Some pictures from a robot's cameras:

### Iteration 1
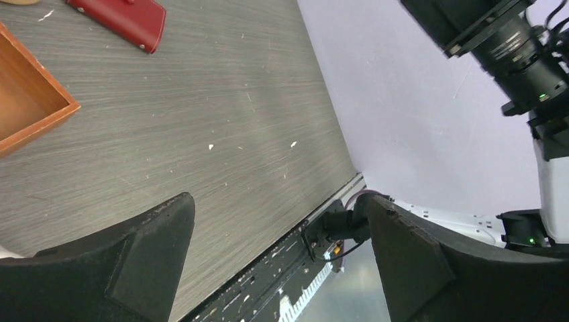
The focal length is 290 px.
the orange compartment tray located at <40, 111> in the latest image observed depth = 10.9 inches.

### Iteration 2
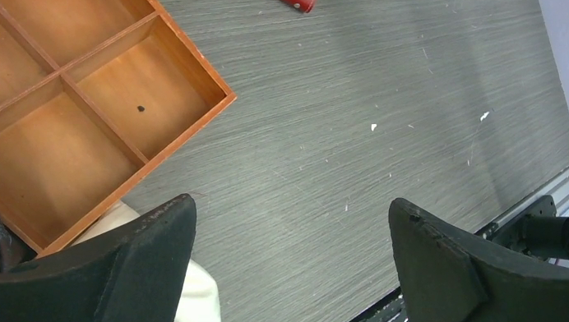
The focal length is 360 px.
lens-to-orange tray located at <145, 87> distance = 12.1 inches.
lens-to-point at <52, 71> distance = 10.1 inches.

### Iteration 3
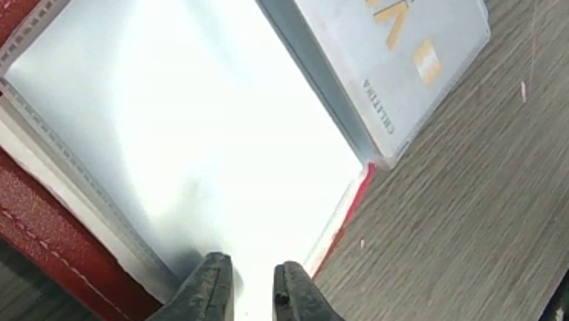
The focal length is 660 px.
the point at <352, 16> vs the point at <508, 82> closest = The point at <352, 16>.
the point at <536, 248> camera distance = 11.1 inches.
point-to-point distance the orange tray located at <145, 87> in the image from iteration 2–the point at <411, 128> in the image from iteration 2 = 12.7 inches.

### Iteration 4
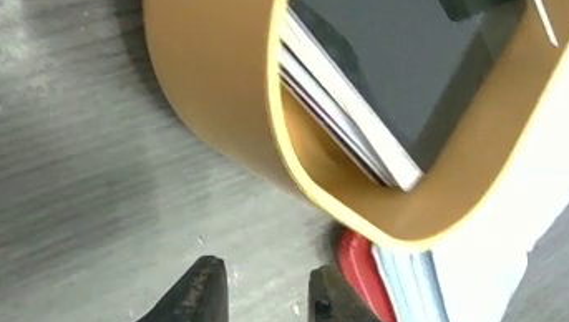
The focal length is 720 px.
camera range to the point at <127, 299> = 6.4 inches.

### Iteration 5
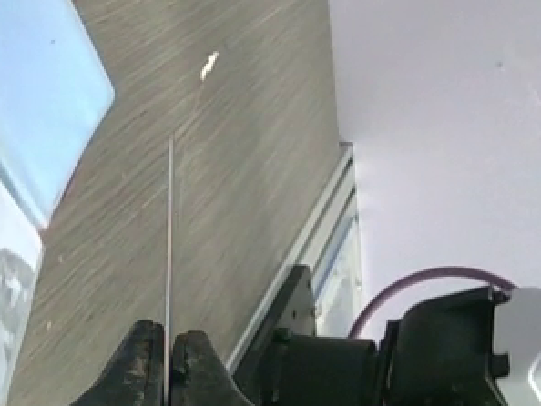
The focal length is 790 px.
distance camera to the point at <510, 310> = 17.1 inches.
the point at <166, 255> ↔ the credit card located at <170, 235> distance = 0.4 inches.
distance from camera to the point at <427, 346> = 17.2 inches.

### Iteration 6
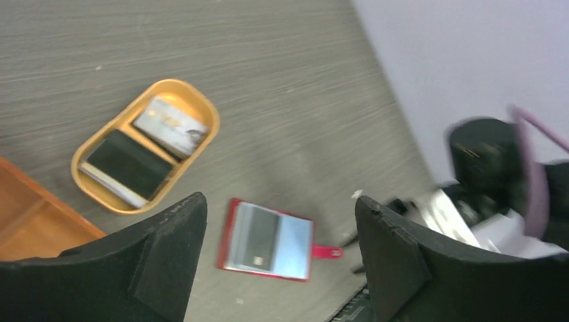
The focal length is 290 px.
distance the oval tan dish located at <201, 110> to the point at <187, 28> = 5.9 inches.
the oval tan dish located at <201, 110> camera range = 16.9 inches.
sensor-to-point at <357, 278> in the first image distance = 28.4 inches.
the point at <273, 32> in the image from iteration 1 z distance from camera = 27.1 inches.
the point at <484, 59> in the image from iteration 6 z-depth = 23.6 inches.
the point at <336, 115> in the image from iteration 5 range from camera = 27.3 inches.
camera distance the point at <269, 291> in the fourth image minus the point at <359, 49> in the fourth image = 1.8 inches.
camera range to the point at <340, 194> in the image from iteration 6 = 22.2 inches.
